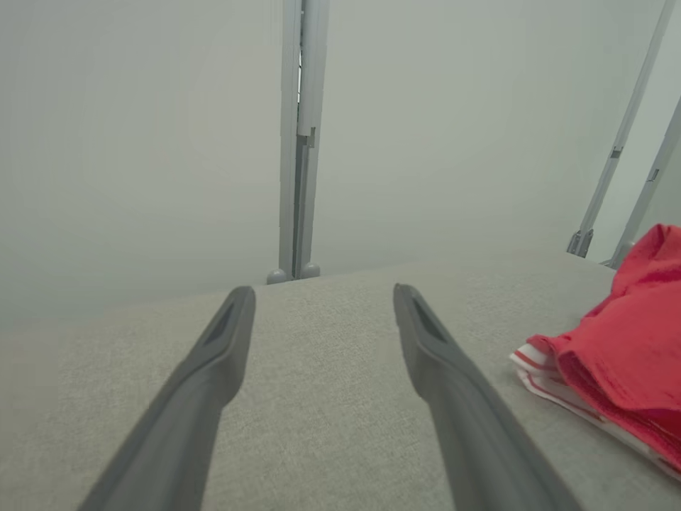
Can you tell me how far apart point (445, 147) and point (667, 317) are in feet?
1.918

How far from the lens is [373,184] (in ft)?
2.319

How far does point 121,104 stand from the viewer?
460 mm

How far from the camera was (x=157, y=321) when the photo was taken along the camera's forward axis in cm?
28.5

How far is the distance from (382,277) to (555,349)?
0.643 feet

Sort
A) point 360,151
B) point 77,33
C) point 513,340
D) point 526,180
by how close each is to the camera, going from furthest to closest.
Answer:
point 526,180 > point 360,151 > point 77,33 > point 513,340

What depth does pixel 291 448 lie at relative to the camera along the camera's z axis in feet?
0.589

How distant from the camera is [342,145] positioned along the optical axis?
64.4cm

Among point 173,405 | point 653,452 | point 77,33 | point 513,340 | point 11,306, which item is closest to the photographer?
point 173,405

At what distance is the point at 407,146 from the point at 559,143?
0.490 m

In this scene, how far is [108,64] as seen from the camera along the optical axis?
0.438 m

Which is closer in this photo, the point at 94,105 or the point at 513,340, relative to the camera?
the point at 513,340

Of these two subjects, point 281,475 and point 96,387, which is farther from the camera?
point 96,387

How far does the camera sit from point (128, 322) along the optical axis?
281mm

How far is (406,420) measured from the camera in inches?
7.97

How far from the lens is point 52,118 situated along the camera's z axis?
0.427m

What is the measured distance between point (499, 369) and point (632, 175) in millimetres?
1093

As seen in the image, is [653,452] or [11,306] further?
[11,306]

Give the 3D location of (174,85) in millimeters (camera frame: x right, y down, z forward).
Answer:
(-229, -236, 483)

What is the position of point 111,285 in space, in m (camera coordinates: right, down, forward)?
(-0.360, 0.047, 0.533)

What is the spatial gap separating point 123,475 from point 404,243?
779 millimetres

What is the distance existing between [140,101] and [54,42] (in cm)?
10.8

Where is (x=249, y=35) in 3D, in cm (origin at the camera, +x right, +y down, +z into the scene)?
(-13.1, -31.6, 50.6)
